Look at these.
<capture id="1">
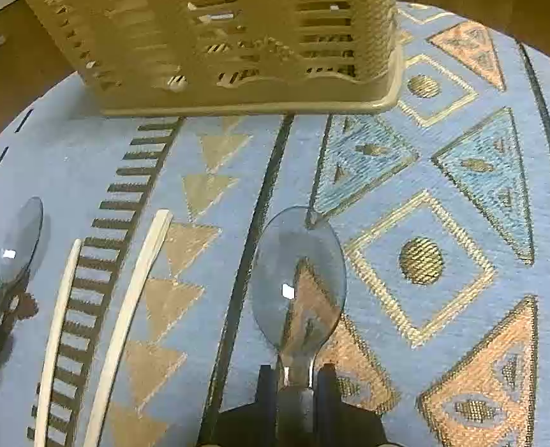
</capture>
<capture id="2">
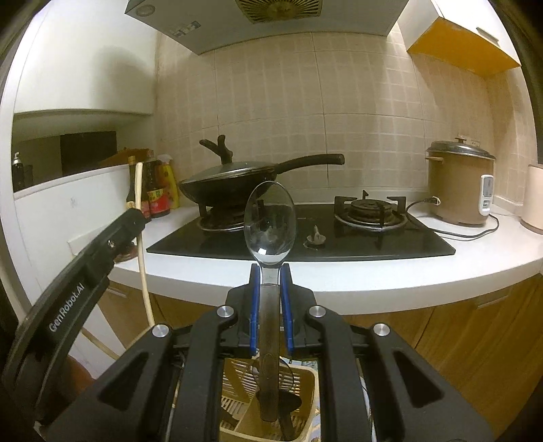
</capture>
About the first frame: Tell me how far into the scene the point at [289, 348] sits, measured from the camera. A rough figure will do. 5 inches
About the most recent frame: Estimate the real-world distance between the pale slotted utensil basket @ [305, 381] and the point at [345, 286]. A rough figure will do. 7 inches
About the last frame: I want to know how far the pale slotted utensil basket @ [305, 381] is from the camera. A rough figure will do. 5 inches
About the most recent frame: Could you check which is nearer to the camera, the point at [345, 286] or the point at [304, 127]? the point at [345, 286]
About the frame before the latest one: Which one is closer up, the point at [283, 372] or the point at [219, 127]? the point at [283, 372]
